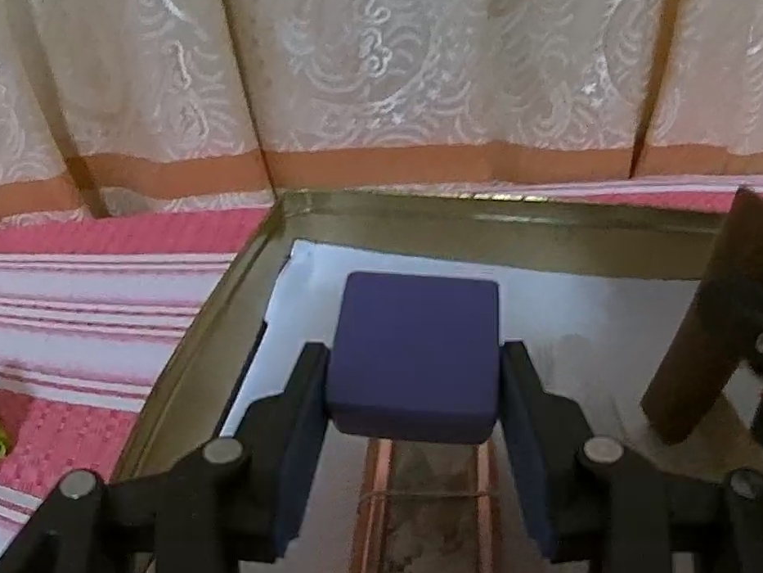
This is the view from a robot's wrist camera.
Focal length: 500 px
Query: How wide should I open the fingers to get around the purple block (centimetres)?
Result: About 3.8 centimetres
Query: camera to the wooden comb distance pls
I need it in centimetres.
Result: About 14.9 centimetres
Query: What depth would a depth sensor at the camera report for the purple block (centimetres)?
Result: About 11.1 centimetres
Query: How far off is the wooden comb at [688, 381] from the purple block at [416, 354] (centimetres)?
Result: About 10.5 centimetres
